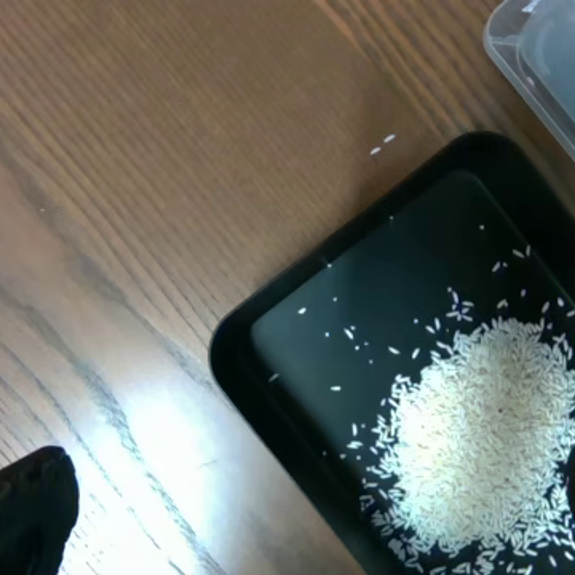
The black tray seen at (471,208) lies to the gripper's right.
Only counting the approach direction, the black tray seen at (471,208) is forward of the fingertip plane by 21.0 cm.
